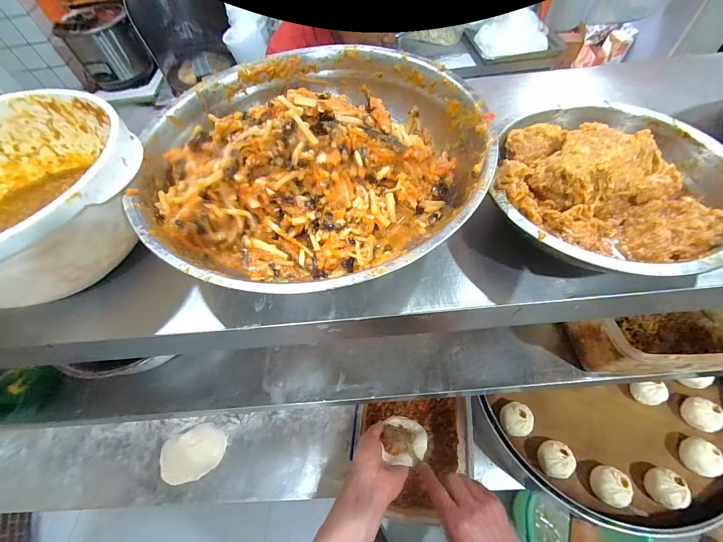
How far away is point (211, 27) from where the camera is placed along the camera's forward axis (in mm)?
1122

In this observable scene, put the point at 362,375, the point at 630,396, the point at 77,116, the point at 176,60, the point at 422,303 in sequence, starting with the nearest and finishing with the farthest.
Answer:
the point at 422,303 < the point at 77,116 < the point at 362,375 < the point at 630,396 < the point at 176,60

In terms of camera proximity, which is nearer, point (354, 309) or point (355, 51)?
point (354, 309)

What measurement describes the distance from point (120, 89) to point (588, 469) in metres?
1.645

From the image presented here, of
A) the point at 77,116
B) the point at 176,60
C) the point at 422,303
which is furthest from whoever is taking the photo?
the point at 176,60

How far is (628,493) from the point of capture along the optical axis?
1.677ft

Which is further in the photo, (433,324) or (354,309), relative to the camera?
(433,324)

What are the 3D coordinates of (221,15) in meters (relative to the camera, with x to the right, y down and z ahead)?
(-0.489, -0.893, 1.113)

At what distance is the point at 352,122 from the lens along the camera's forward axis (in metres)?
0.243

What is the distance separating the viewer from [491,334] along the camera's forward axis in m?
0.483

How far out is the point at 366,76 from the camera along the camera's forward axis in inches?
11.56

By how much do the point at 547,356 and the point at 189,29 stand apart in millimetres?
1413

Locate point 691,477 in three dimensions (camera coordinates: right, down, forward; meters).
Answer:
(0.555, 0.348, 0.536)

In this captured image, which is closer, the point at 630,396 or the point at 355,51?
the point at 355,51

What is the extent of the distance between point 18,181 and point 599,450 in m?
0.894

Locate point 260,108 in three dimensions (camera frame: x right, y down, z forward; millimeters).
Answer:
(-73, -118, 232)

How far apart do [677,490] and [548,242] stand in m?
0.616

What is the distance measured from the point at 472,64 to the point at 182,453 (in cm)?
146.1

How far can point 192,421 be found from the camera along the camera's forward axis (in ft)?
2.283

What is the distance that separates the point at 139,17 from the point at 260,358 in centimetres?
112.8

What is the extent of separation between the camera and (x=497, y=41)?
1145 millimetres

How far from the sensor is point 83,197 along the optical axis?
186 millimetres

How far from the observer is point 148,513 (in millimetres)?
1097
